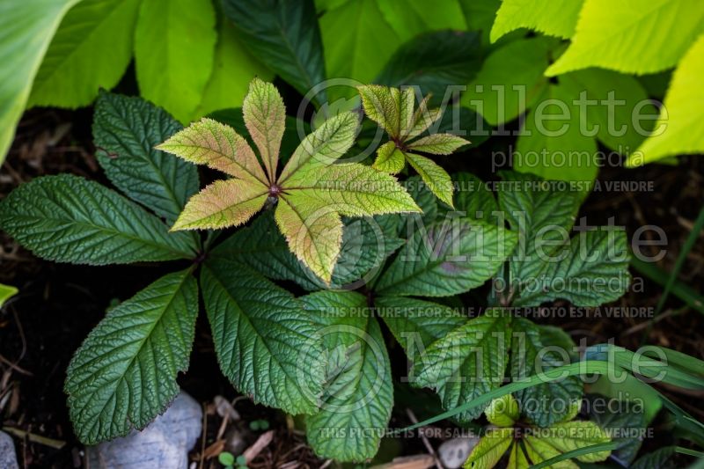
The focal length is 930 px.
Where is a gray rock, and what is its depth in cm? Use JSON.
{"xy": [154, 441], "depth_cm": 90.2}
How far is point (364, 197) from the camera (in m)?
0.779
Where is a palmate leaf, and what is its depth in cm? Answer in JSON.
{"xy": [296, 184], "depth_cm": 80.8}
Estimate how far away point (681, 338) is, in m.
1.085
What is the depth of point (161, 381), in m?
0.810
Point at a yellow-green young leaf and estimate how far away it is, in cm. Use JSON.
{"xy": [353, 189], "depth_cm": 78.4}
